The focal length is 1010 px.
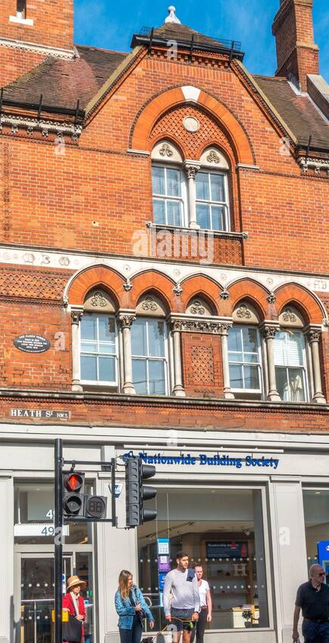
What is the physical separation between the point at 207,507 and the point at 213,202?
6.91 meters

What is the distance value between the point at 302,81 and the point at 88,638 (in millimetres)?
15564

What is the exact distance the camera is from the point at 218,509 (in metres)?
21.3

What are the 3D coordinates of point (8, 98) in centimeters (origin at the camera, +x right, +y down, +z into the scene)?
(-336, -480, 2168)

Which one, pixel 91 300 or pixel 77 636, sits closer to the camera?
pixel 77 636

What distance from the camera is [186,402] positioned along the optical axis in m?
21.1

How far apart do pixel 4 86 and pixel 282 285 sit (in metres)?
7.67

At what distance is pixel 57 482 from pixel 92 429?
16.9ft

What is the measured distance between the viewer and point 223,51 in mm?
24007

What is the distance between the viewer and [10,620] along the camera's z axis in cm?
1869

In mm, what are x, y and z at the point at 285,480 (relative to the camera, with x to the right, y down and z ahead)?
(2543, 3336, 21496)

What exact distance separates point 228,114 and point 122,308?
577 cm

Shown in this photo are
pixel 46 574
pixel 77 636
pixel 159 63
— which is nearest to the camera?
pixel 77 636

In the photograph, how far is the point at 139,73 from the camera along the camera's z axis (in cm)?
2312

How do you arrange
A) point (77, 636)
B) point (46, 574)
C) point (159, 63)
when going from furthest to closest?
point (159, 63), point (46, 574), point (77, 636)

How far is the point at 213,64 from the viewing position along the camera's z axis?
24069mm

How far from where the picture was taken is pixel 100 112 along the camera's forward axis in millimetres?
22385

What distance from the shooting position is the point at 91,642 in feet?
63.6

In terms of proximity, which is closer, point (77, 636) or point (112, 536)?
point (77, 636)

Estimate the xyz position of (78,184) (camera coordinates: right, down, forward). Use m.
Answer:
(-1.85, -2.93, 21.62)

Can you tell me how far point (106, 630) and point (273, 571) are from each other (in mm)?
3782

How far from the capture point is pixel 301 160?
24.0 meters
